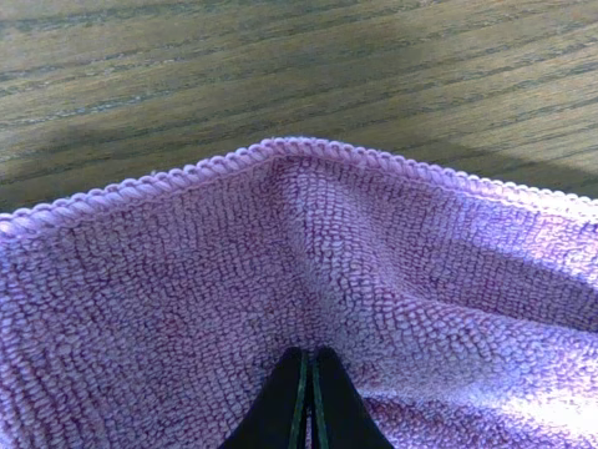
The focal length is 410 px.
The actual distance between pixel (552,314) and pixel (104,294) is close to 10.6 cm.
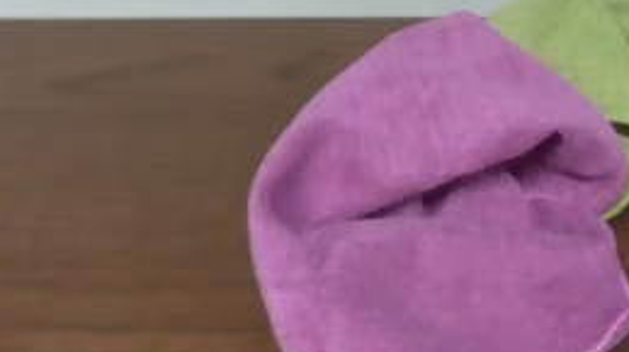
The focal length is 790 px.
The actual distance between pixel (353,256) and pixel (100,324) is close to 11.3 cm.
